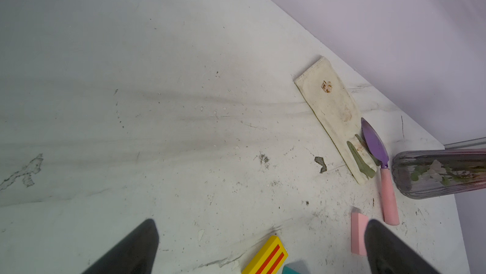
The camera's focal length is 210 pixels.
**Turning the camera which way, left or right, would succeed in moving the thick pink handle toward the centre of the frame?
[A] left [B] right**
B

**If the gripper's shell got scuffed by the thick pink handle, which side, right or left in the camera's view, would the scuff most likely be on?
[A] right [B] left**
A

**After rotating the image 180 degrees, would the striped block @ 261,269 be shown higher than the thick pink handle?
[A] no [B] yes**
B

**Pulled directly away from the camera, would the striped block @ 261,269 lead the way ahead of the thick pink handle?
[A] yes [B] no**
B

**If this photo were rotated 90 degrees counterclockwise, would the pink block @ 359,219 be above or below the striped block @ 261,269?
[A] below [B] above**
B

**If a level laser beam moves upward across the image from its bottom, which of the striped block @ 261,269 or the thick pink handle does it cross first?
[A] the striped block [B] the thick pink handle**
A

